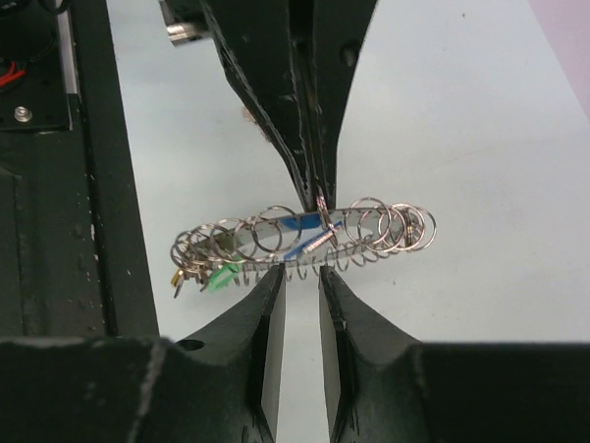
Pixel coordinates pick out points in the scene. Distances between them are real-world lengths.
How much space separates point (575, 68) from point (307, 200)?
684mm

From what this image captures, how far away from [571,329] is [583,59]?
0.442 m

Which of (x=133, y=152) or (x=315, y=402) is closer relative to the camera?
(x=315, y=402)

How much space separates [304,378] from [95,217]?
0.832 ft

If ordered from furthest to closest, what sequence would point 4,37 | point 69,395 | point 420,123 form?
point 420,123, point 4,37, point 69,395

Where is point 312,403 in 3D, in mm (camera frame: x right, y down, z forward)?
(17, 169, 353)

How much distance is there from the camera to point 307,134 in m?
0.151

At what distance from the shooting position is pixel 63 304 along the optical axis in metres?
0.331

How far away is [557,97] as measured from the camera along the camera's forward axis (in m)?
0.607

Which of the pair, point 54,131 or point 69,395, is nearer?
point 69,395

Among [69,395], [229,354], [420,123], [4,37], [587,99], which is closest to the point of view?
[69,395]

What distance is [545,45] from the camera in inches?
25.46

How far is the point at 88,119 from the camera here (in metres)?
0.404

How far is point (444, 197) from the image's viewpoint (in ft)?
1.577

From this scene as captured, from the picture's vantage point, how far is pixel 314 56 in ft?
0.412

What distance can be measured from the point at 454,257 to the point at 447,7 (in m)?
0.426

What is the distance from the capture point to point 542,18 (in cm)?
66.1

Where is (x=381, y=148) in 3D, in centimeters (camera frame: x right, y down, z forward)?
(10.9, -9.1, 48.2)

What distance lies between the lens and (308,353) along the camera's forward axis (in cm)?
36.9

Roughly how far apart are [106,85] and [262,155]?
18.3cm

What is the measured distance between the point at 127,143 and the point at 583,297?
0.579 meters

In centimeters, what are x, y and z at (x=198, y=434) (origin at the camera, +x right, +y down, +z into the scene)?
(-1.2, 2.6, 4.6)

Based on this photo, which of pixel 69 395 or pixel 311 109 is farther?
pixel 311 109
